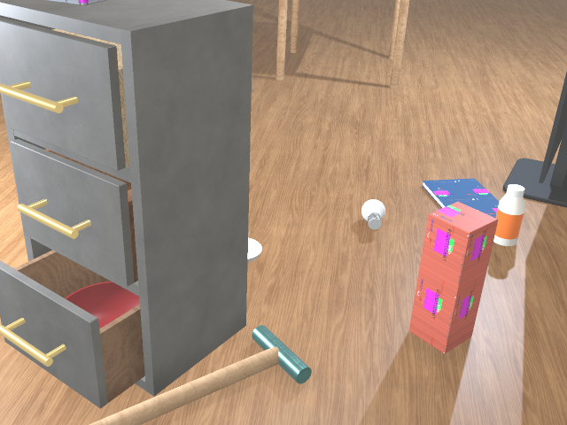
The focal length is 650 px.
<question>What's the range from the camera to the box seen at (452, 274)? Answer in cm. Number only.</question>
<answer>91.5</answer>
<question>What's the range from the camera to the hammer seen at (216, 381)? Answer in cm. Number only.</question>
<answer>86.1</answer>
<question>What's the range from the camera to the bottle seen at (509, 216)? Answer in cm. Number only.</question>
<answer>123.3</answer>
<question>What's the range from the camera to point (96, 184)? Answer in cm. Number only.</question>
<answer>74.4</answer>
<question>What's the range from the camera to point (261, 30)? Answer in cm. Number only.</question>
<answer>285.2</answer>
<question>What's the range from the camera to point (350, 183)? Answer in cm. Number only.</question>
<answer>148.1</answer>
